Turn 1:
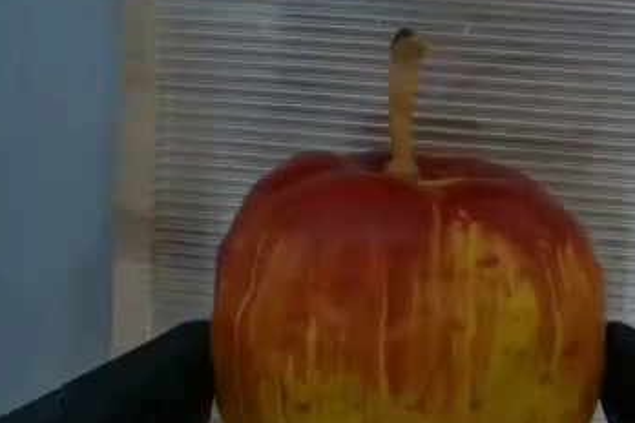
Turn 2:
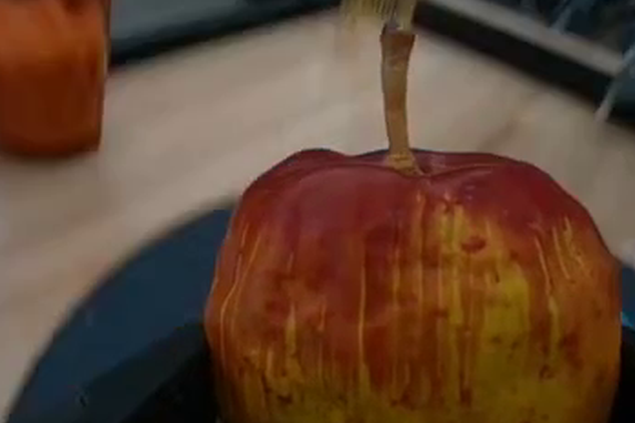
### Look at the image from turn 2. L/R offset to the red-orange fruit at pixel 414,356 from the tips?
0.3 centimetres left

